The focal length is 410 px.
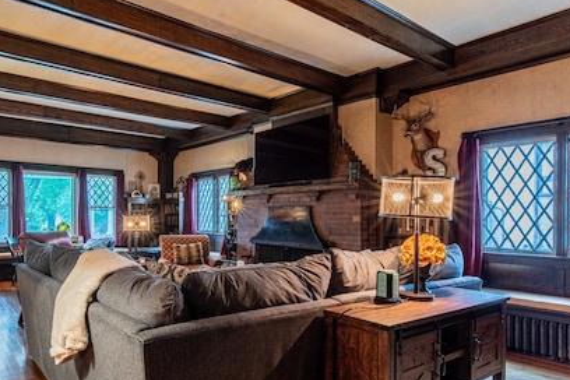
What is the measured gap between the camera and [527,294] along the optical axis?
4236mm

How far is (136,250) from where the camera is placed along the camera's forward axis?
5.16 m

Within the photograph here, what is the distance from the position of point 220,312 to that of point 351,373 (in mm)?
620

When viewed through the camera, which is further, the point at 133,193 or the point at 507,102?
the point at 133,193

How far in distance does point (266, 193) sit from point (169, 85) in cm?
208

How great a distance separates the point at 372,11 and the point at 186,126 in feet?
15.9

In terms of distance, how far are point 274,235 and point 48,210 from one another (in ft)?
15.8

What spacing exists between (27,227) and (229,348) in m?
7.21

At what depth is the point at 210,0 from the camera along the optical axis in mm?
3263

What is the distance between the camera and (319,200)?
540cm

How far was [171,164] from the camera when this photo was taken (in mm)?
8912

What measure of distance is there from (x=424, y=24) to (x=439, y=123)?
1.31 m

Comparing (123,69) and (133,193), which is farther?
(133,193)

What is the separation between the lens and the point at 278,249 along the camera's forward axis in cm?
579

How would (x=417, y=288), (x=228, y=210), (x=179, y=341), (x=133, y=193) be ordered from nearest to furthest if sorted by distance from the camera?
(x=179, y=341)
(x=417, y=288)
(x=228, y=210)
(x=133, y=193)

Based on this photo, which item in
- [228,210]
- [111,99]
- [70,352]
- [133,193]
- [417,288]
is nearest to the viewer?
[70,352]

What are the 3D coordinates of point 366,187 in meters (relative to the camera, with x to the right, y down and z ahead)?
(0.90, -0.01, 4.95)

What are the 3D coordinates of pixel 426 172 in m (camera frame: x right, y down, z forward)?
(1.52, -0.17, 4.89)

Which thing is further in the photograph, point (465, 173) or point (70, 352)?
point (465, 173)

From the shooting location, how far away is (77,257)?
2252 millimetres

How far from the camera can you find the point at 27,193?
722 centimetres

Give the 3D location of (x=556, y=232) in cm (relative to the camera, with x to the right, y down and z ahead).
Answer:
(242, 41, 418)

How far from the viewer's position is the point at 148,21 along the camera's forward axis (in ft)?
11.0
